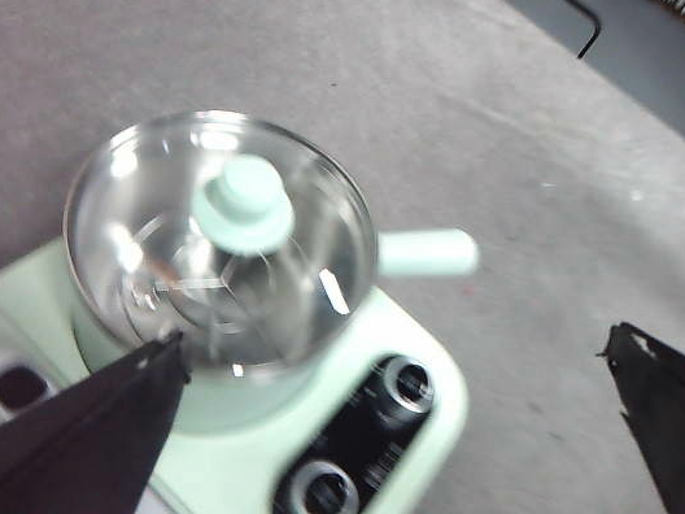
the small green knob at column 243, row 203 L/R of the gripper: left
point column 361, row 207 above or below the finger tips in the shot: above
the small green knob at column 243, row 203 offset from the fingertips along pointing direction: 16 cm
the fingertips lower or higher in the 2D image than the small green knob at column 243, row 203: lower
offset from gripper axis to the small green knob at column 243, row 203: left 8 cm; down 3 cm
